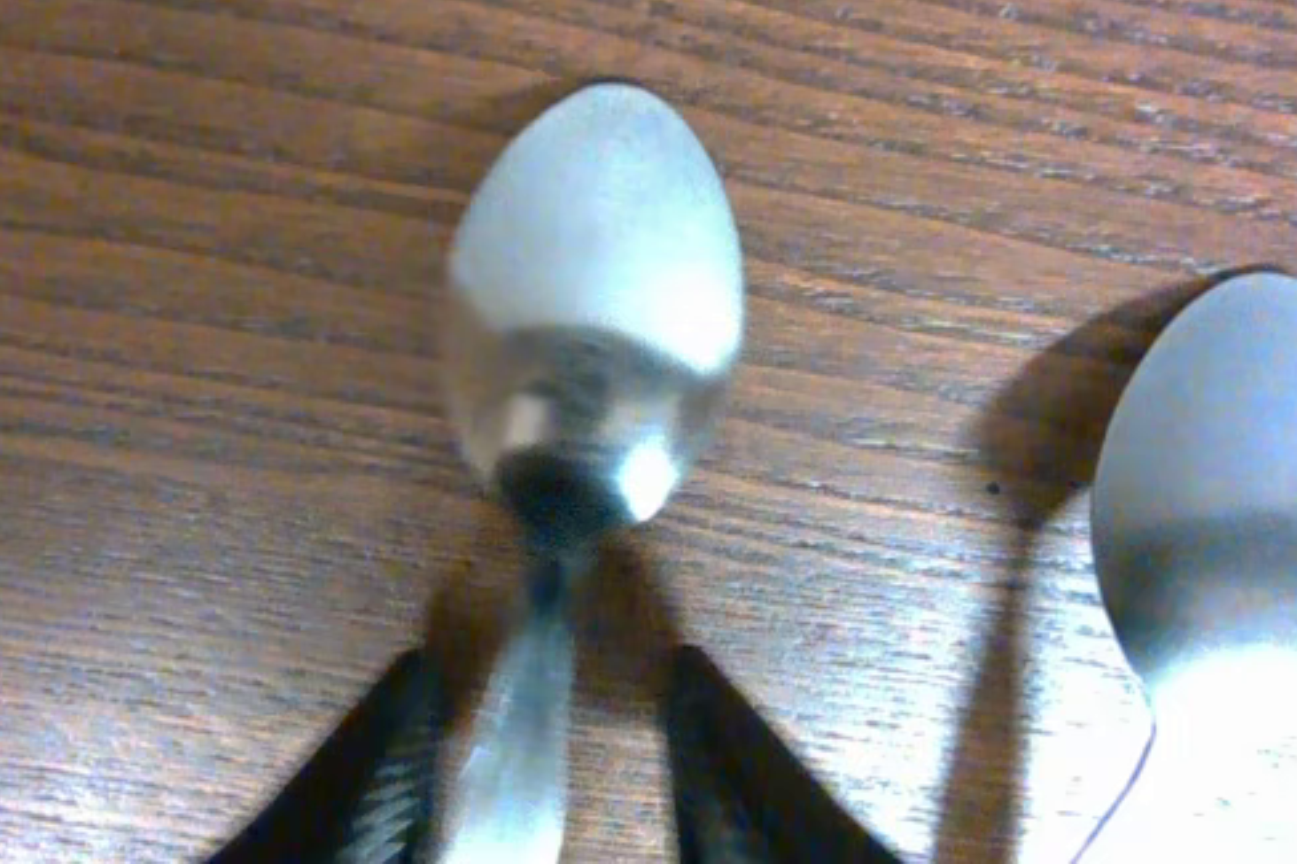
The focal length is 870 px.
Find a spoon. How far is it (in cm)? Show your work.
Location: (1250, 487)
Opposite edges: (1245, 746), (1255, 275)
Apparent size = sqrt((1255 - 1245)**2 + (746 - 275)**2) = 471 px
True size ~ 4.6 cm
Distance from the camera = focal length * true size / apparent size = 870 * 4.6 / 471 = 8.5 cm
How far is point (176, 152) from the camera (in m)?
0.088
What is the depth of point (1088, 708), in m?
0.098
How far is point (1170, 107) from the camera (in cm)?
8.5
